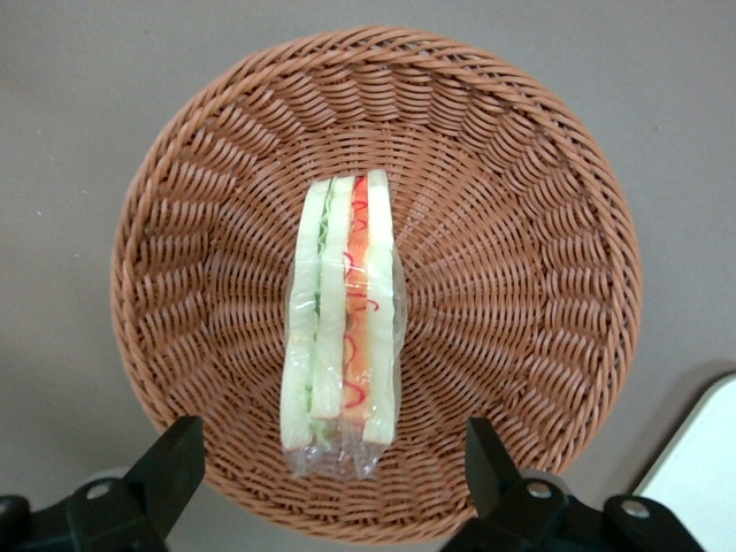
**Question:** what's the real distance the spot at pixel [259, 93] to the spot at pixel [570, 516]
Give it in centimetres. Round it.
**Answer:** 22 centimetres

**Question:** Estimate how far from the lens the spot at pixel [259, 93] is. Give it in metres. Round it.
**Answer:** 0.23 metres

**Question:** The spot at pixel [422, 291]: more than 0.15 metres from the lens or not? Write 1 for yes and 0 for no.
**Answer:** 1

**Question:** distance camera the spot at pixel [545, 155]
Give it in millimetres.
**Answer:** 233 millimetres

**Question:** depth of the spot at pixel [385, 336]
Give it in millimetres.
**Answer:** 195 millimetres

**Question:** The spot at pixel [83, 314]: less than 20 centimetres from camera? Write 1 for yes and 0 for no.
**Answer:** 0

